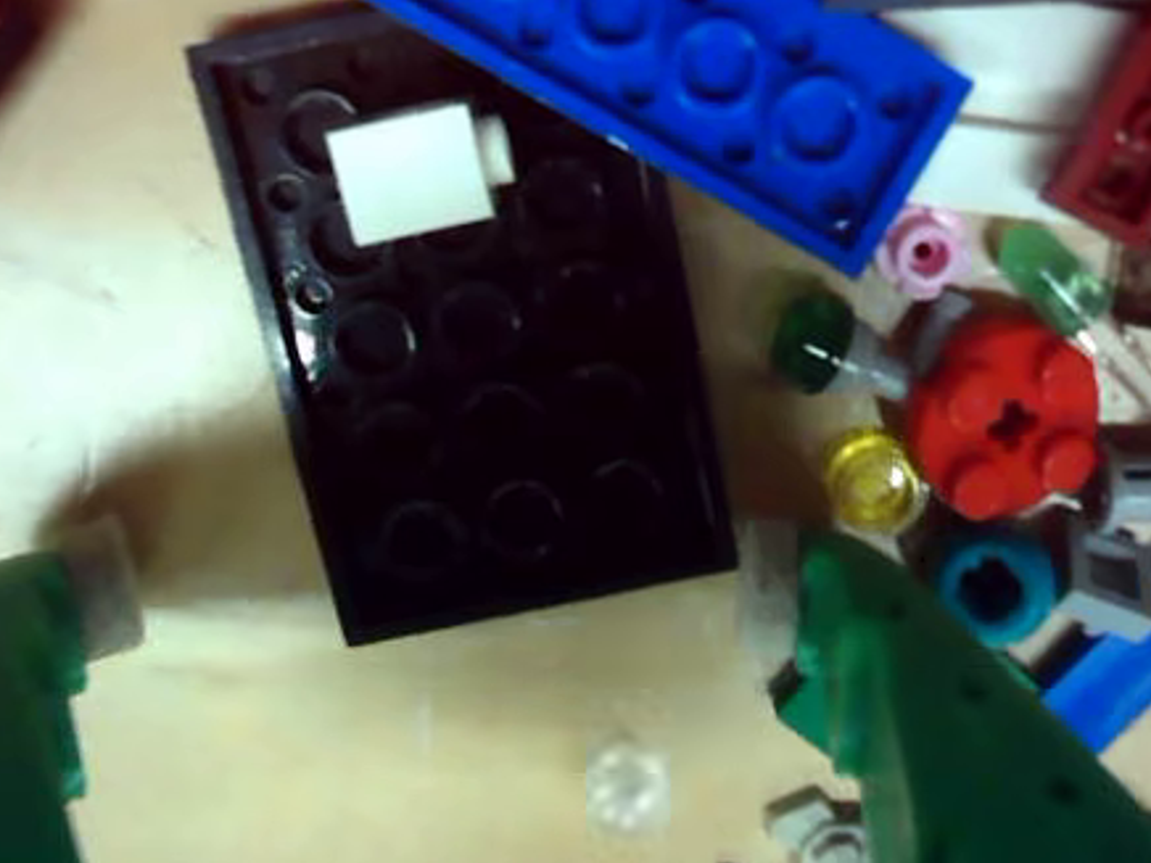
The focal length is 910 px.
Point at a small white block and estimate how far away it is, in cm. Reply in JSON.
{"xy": [418, 170], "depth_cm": 9.2}
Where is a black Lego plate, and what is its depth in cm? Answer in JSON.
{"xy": [494, 402], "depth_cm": 10.1}
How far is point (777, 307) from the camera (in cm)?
10.4
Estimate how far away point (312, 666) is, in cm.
11.1
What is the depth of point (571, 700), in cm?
11.1
